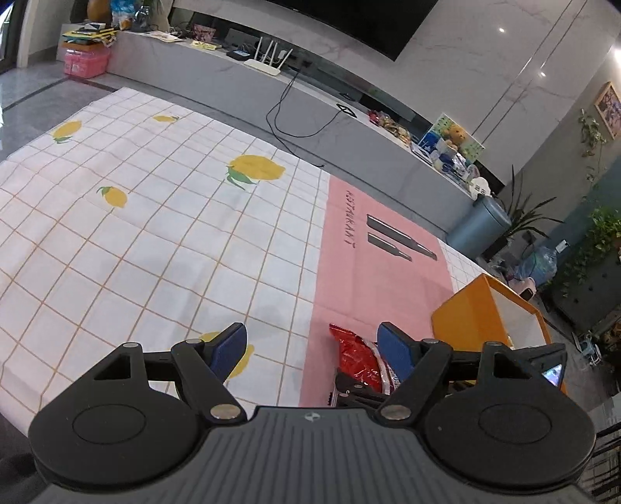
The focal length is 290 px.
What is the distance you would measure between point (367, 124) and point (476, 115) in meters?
0.733

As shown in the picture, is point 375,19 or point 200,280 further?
point 375,19

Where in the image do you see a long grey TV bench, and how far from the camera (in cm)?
(272, 89), 127.2 cm

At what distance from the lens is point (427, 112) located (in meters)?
1.471

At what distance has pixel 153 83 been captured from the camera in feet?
4.071

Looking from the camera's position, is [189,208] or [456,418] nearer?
[456,418]

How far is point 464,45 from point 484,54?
139mm

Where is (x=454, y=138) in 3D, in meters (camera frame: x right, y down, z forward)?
(0.857, -0.725, 1.483)

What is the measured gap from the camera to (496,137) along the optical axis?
147.1cm

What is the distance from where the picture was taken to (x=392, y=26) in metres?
1.082

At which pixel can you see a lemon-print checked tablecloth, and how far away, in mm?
(155, 233), 288 mm

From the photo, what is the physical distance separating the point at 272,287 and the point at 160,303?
0.414ft

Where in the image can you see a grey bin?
(481, 229)

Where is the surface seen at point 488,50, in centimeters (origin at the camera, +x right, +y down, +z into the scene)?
(101.3, -119.4, 109.9)

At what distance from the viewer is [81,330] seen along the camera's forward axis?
187mm

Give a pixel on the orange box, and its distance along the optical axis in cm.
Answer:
(470, 314), 34.6 cm

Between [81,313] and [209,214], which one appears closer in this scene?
[81,313]

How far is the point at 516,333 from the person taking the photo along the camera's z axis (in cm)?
43.8

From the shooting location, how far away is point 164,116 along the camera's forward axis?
43.6 centimetres

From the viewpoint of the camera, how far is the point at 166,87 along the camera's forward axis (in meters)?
1.265

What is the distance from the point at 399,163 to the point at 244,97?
890mm
